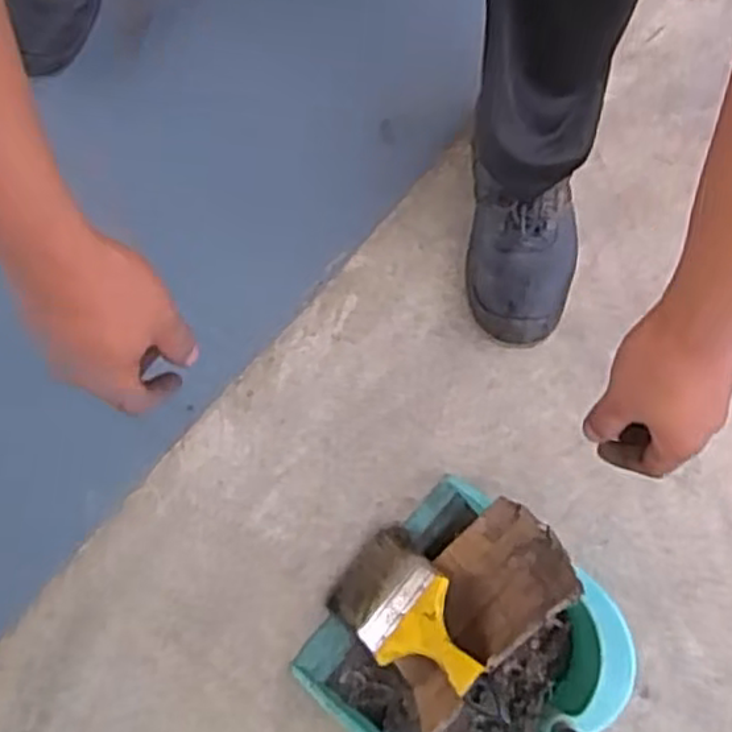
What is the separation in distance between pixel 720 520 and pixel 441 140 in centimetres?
52.6

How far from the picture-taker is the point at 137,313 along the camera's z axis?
18.51 inches

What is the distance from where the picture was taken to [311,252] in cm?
99.9

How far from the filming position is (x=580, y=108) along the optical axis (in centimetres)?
81.9

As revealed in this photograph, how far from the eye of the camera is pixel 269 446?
3.018 ft

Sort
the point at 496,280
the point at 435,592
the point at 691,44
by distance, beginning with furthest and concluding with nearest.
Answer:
1. the point at 691,44
2. the point at 496,280
3. the point at 435,592

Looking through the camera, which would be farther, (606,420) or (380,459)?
(380,459)

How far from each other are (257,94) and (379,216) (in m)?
0.221

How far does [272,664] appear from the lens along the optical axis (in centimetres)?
86.7

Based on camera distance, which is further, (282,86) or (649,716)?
(282,86)

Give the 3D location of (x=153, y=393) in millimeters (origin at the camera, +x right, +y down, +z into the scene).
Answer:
(-133, 17, 543)

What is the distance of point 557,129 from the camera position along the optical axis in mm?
826

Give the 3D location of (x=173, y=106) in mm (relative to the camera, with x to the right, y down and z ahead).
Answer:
(-228, -308, 1013)

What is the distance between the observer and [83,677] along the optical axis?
34.02 inches

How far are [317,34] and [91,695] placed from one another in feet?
2.614

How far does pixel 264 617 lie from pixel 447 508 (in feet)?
0.709

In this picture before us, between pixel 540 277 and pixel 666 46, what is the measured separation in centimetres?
37.4

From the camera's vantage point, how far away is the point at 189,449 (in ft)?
3.018

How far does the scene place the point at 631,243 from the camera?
3.161ft

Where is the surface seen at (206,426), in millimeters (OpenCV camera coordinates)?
(-170, 65, 923)

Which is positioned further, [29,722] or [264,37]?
[264,37]

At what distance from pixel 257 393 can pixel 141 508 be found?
0.554 ft

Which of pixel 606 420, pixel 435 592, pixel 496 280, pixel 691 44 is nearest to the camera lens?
pixel 606 420
